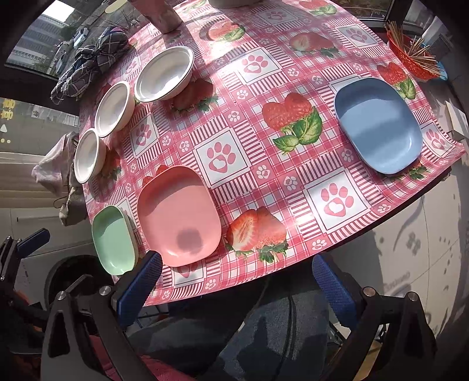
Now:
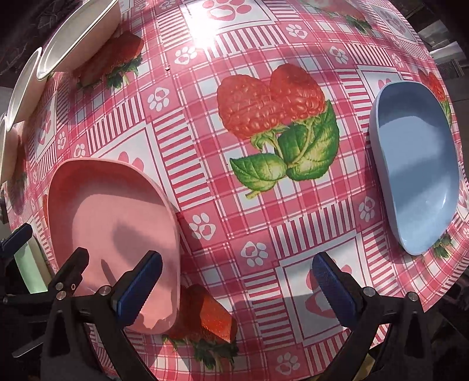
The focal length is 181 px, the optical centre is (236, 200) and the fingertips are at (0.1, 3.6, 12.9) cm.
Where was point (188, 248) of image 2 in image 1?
[256, 185]
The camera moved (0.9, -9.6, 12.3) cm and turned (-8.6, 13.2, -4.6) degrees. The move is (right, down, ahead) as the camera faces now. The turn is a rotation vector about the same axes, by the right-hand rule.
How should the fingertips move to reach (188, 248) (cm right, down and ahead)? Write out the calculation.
Match in image 1: (256, 185)
Lens distortion: small
With the camera's turn undone = (256, 185) rotated by (8.6, -13.2, 4.6) degrees = (216, 157)
Parallax in y = 157 - 248 = -91 px
Pixels from centre = 157 - 200 = -43 px
Depth = (focal length · move down - pixels from centre · move ahead) / parallax = (181 · (-9.6) - (-43) · 12.3) / (-91) = (-1737.6 - (-528.9)) / (-91) = -1208.7 / (-91) = 13.3 cm
Right of the camera ≈ -3.7 cm
Down from the camera ≈ 3.8 cm
From the fingertips = (right, down, depth) - fingertips = (-3.7, 3.8, 13.3) - (0.1, 3.6, 12.9) = (-3.8, 0.2, 0.4) cm
Between the fingers? maybe
